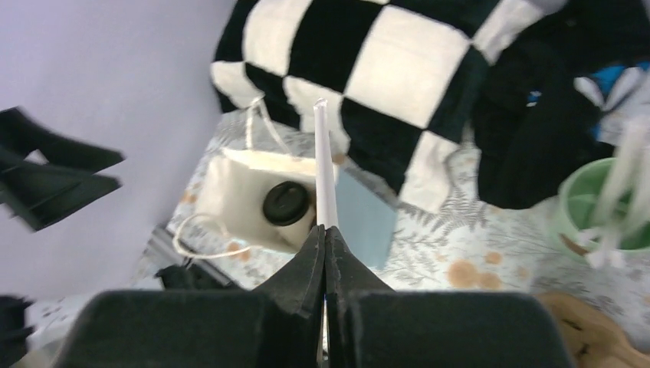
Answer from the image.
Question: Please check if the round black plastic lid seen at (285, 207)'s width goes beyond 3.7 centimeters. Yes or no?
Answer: yes

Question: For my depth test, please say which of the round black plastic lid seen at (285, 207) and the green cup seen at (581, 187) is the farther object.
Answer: the round black plastic lid

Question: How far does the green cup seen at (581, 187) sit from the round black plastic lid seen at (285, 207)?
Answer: 41.4 centimeters

